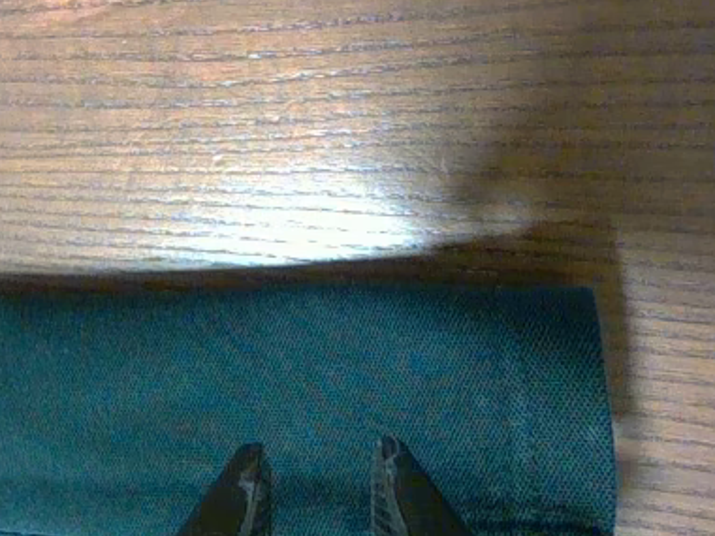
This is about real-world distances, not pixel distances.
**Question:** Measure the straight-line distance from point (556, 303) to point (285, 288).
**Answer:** roughly 6.1 centimetres

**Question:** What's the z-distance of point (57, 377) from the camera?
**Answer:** roughly 15.4 centimetres

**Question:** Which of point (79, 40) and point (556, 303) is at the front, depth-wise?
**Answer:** point (556, 303)

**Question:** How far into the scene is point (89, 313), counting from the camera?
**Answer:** roughly 15.4 centimetres

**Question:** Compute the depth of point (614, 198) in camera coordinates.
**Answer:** roughly 12.9 centimetres

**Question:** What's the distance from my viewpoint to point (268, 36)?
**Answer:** roughly 13.6 centimetres

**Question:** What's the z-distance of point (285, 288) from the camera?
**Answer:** roughly 14.6 centimetres

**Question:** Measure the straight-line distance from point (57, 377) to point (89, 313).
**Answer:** roughly 1.9 centimetres

